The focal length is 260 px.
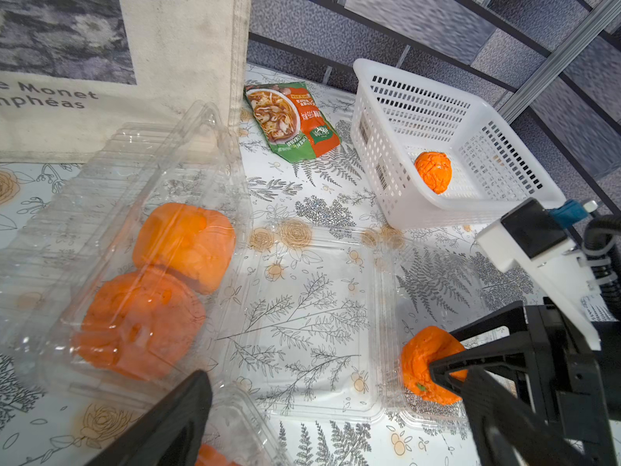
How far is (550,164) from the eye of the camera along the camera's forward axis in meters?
0.614

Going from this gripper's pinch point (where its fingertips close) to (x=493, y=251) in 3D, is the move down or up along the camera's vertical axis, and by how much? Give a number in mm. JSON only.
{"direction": "up", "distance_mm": 39}

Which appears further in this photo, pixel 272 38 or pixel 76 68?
pixel 272 38

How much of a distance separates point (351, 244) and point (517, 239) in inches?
7.81

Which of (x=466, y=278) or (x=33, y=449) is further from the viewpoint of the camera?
(x=466, y=278)

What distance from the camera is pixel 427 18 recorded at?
1.619 feet

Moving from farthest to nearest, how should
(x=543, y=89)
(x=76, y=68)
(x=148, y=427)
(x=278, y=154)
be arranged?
(x=543, y=89) > (x=278, y=154) > (x=76, y=68) > (x=148, y=427)

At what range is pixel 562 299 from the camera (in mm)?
139

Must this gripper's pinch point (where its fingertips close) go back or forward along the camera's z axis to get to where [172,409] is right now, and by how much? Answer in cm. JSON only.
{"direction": "back", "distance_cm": 1.7}

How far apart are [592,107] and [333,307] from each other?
0.755 meters

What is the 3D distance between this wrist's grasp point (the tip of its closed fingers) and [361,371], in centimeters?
18.3

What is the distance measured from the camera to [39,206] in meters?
0.242

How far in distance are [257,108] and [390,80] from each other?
215mm

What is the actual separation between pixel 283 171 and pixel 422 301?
0.243 meters

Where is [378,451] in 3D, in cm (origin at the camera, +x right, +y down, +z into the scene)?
(6.0, 17.8, 22.4)

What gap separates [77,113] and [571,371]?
0.410 metres

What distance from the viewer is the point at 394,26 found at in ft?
1.624

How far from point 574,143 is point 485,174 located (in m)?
0.301

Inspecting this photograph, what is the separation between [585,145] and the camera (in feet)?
1.805

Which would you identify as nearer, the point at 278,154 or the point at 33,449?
the point at 33,449

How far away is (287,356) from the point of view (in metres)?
0.241

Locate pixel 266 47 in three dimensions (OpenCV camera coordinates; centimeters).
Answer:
(-7.7, -31.5, 48.3)

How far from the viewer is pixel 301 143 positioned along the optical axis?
0.390 metres

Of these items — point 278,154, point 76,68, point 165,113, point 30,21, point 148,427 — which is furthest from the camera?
point 278,154

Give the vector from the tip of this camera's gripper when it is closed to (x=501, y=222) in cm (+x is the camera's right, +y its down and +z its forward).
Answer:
(11.1, -5.6, 5.9)

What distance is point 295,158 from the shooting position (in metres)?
0.376

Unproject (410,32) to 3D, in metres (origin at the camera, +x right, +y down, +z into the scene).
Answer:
(0.203, -0.379, 0.509)
